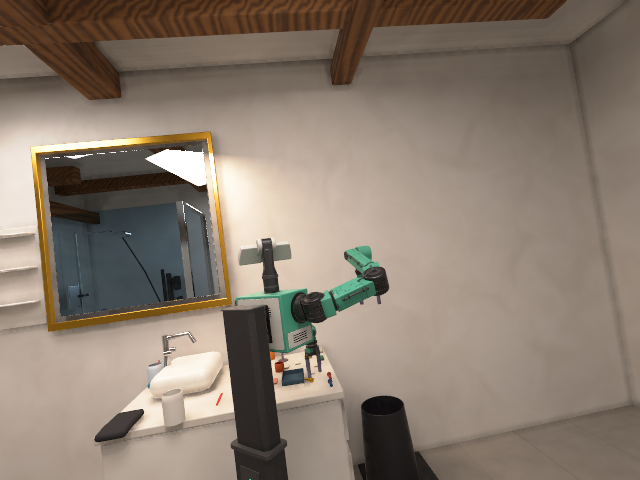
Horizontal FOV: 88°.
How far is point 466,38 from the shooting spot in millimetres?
2482

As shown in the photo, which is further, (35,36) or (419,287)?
(419,287)

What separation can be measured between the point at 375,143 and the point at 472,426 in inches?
88.02

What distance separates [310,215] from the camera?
7.906 ft

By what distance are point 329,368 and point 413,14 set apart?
6.834ft

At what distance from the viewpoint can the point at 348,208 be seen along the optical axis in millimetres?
2446

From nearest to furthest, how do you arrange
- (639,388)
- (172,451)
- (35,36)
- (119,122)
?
1. (172,451)
2. (35,36)
3. (119,122)
4. (639,388)

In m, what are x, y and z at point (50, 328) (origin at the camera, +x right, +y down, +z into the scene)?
(-1.730, 0.568, 2.118)

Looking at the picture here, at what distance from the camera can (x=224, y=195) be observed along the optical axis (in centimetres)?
234.7

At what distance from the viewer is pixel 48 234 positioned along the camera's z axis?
219.7 centimetres

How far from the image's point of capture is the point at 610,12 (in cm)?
240.4

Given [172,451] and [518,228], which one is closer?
[172,451]

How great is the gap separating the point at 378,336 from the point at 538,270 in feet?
4.538

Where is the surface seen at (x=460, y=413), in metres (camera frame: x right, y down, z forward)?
(1.043, 1.288, 2.448)

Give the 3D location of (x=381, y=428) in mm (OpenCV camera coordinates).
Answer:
(375, 1150, 2012)

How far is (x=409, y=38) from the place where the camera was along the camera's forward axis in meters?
2.388

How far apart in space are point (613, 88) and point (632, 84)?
13.3cm

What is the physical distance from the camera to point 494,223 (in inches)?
101.35

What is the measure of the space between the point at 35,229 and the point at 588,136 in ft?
13.684

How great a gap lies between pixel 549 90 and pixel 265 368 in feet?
10.127

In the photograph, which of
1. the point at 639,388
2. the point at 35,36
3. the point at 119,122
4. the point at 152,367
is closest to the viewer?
the point at 35,36

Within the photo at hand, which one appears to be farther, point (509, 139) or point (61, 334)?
point (509, 139)

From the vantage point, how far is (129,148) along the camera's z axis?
7.518 ft
